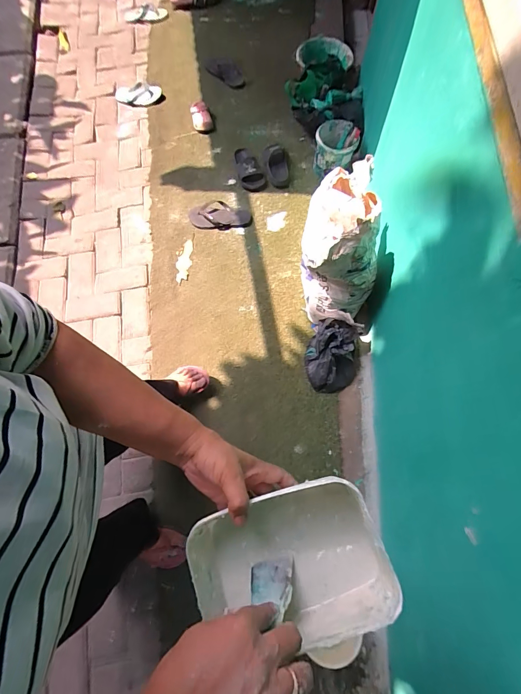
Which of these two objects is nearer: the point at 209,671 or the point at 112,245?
the point at 209,671

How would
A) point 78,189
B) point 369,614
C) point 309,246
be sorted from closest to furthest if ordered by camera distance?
point 369,614, point 309,246, point 78,189

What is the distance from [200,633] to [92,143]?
2228 millimetres

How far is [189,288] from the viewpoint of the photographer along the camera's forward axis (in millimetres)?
1375

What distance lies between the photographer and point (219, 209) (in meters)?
1.50

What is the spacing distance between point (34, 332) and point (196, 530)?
0.26 m

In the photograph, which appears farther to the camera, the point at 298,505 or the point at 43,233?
the point at 43,233

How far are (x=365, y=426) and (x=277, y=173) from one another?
1205 mm

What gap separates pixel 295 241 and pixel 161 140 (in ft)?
3.28

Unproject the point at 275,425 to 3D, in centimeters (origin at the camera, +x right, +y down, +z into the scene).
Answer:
(5.1, 26.4, 117.0)

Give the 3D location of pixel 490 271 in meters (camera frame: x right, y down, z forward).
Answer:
(0.390, -0.129, 0.592)

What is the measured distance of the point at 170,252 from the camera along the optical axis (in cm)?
145.4

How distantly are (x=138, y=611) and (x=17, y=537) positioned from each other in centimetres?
103.2

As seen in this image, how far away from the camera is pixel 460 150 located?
0.71m

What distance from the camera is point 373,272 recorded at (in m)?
1.07

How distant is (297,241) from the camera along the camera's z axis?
4.691ft

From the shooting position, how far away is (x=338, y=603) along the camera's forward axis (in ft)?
1.26

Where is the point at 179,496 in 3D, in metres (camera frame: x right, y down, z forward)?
(-0.253, 0.465, 1.085)

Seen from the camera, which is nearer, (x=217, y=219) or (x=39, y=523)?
(x=39, y=523)

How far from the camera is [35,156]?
183.1 cm

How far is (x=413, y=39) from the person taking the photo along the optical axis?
95.6cm

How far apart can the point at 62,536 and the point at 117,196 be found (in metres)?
1.75

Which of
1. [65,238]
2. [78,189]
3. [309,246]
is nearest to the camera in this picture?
[309,246]
